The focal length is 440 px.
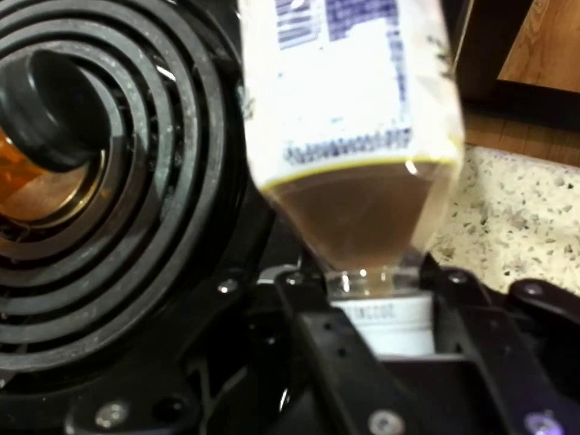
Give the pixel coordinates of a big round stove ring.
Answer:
[192, 151]

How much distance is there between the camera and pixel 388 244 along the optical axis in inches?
5.16

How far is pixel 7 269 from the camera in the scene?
19.5 centimetres

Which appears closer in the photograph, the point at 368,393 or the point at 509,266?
the point at 368,393

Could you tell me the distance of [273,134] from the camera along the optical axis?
0.399ft

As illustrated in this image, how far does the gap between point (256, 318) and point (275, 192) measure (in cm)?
3.6

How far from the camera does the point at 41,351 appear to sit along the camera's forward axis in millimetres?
184

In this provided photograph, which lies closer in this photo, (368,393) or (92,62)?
(368,393)

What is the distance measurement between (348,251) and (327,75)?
0.05 meters

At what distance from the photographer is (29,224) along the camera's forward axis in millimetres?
198

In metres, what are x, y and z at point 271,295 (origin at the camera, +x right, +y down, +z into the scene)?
(-0.005, 0.021, 0.121)

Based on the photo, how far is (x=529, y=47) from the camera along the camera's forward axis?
3.458 ft

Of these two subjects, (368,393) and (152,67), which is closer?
(368,393)

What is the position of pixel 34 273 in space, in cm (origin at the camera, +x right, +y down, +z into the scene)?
(-11.1, 2.4, 19.1)

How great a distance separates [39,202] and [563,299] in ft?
0.67

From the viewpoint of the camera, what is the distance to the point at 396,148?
0.378 ft

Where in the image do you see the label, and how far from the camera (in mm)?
(344,99), 118 mm

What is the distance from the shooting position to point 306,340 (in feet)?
0.31

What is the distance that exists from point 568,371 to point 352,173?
0.06 metres

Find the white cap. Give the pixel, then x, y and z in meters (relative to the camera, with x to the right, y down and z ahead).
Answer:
(395,328), at (0.030, 0.031, 0.125)
